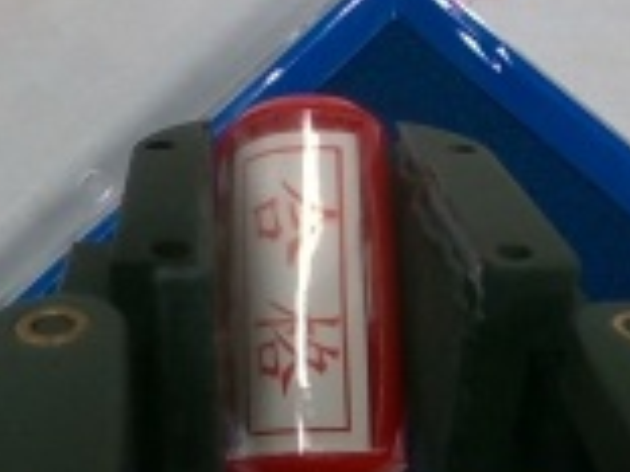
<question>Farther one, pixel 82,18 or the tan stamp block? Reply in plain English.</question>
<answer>I don't see a tan stamp block.</answer>
<question>How distant is the red stamp @ 304,316 from pixel 248,191? Reply in plain English.</question>
<answer>The straight-line distance between pixel 248,191 and the red stamp @ 304,316 is 17mm.</answer>
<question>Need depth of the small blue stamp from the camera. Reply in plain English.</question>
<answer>I don't see any small blue stamp in this image.</answer>
<question>Where along the depth axis is pixel 555,207, counting from the camera? Reply in plain English.</question>
<answer>Seen from the camera, pixel 555,207 lies at a depth of 146mm.</answer>
<question>Is pixel 82,461 further away from the camera than pixel 502,280? Return a boolean.</question>
<answer>false</answer>
